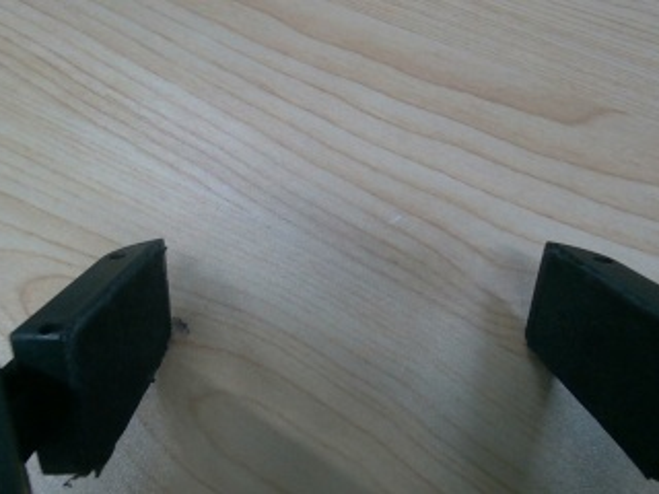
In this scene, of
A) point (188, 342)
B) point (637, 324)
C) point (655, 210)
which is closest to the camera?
point (637, 324)

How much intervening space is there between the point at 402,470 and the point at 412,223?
57 mm

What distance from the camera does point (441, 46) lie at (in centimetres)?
14.8

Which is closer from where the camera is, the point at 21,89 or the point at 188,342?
the point at 188,342

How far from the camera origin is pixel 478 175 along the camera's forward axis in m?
0.124

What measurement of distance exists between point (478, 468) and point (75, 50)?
165mm

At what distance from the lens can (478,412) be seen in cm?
9.6

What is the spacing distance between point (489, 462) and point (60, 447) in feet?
0.256

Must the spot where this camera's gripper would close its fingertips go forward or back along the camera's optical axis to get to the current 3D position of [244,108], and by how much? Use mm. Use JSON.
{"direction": "forward", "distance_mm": 19}

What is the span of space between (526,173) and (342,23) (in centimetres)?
7.9

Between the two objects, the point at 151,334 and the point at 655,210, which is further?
the point at 655,210

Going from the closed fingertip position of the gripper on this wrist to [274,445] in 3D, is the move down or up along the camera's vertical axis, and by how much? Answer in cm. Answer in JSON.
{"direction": "down", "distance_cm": 3.4}

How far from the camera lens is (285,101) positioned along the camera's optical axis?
134 millimetres

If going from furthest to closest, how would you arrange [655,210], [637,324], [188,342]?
[655,210] > [188,342] > [637,324]

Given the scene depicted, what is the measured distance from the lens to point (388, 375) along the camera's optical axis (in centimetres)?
9.9

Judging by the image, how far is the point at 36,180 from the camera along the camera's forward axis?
0.117 m

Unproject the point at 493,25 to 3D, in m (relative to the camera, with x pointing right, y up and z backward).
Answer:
(0.055, 0.075, -0.153)

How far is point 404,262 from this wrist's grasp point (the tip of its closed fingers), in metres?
0.016

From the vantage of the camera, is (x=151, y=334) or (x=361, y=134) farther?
(x=361, y=134)

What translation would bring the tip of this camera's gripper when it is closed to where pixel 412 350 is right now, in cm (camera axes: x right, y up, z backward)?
(1.6, -1.7, 1.1)

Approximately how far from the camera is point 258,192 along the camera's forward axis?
0.389 ft

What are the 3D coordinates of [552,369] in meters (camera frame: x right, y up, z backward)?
(0.046, -0.025, -0.094)

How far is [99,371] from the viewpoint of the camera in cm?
6.3

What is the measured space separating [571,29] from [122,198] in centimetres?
15.3

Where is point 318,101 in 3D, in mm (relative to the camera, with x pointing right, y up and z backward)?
(-4, 44, -134)

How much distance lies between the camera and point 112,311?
0.066 m
